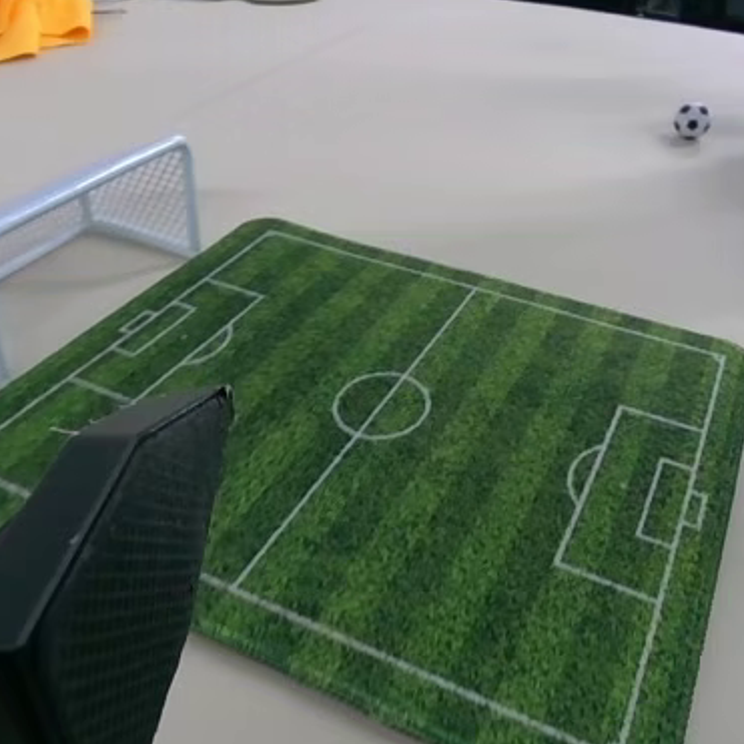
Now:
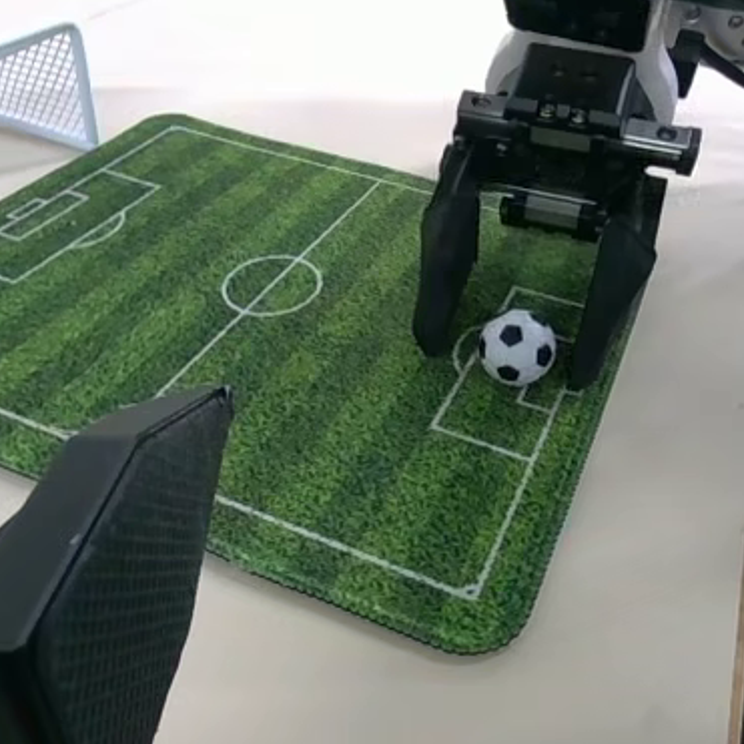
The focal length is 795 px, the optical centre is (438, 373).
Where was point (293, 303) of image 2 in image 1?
[405, 425]
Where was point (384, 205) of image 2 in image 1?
[482, 315]
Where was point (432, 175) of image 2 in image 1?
[525, 282]
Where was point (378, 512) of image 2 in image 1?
[511, 660]
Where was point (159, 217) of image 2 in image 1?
[265, 330]
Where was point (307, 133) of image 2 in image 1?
[399, 236]
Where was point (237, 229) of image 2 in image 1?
[342, 343]
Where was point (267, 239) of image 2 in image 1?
[372, 354]
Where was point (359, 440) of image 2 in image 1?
[485, 578]
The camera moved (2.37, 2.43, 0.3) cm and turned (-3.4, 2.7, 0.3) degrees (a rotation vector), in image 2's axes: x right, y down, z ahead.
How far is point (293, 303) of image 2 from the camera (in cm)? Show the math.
Same point in image 1: (405, 425)
Lens distortion: small
Without the rotation = (405, 425) rotated by (3.4, -2.7, -0.3) degrees = (368, 378)
Parallax in x = 368 − 293 = 75 px
Pixels from centre = 368 − 438 = -70 px
Depth = (focal length × move right − pixels from centre × move ahead) ÷ parallax = (795 × 2.37 − (-70) × 0.3) ÷ 75 = (1884.15 − (-21)) ÷ 75 = 1905.15 ÷ 75 = 25.4 cm
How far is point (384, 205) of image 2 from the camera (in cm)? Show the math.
Same point in image 1: (482, 315)
Lens distortion: small
Without the rotation = (482, 315) rotated by (3.4, -2.7, -0.3) degrees = (444, 267)
Parallax in y = 267 − 205 = 62 px
Pixels from centre = 267 − 373 = -106 px
Depth = (focal length × move down − pixels from centre × move ahead) ÷ parallax = (795 × 2.43 − (-106) × 0.3) ÷ 62 = (1931.85 − (-31.8)) ÷ 62 = 1963.65 ÷ 62 = 31.7 cm
